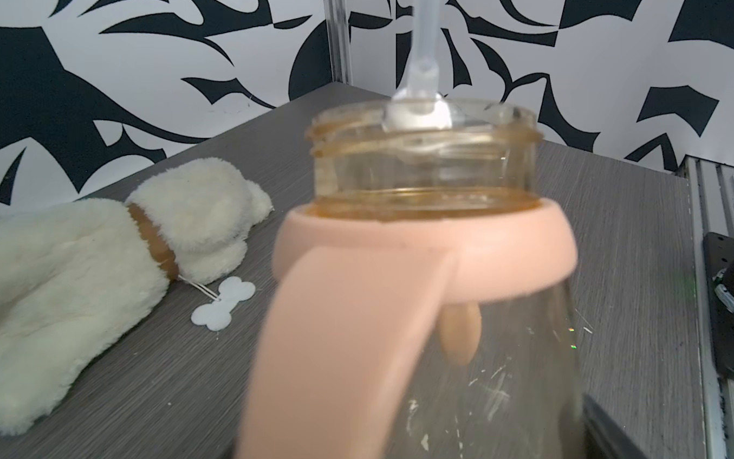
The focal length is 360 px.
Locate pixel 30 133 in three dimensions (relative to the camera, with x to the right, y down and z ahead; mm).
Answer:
(-401, -111, 508)

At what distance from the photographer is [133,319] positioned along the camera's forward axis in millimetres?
340

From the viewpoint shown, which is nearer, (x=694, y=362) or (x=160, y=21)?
(x=694, y=362)

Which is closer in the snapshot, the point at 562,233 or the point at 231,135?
the point at 562,233

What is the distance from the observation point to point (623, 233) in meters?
0.418

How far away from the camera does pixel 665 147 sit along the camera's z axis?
54.8 cm

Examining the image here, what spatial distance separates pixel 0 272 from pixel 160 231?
90mm

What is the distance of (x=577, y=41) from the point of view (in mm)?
556

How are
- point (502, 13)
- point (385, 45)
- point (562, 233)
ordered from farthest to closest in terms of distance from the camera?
1. point (385, 45)
2. point (502, 13)
3. point (562, 233)

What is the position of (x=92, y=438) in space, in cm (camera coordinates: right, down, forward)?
(-19.1, 13.8, 30.1)

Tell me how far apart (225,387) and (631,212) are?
19.89 inches

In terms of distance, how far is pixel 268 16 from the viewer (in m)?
0.708

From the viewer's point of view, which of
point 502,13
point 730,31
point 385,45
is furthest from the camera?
point 385,45

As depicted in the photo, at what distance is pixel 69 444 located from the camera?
301mm

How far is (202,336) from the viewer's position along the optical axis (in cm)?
35.7

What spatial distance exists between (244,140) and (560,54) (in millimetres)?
562

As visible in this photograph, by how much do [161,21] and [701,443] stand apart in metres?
0.779

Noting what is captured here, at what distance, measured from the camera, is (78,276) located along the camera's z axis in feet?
1.019

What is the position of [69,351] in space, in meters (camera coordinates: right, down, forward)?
(-0.213, 0.083, 0.309)

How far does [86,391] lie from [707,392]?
0.505m

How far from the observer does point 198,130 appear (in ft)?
2.191

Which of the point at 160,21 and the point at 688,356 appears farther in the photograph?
the point at 160,21

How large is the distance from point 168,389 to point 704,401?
0.437 m
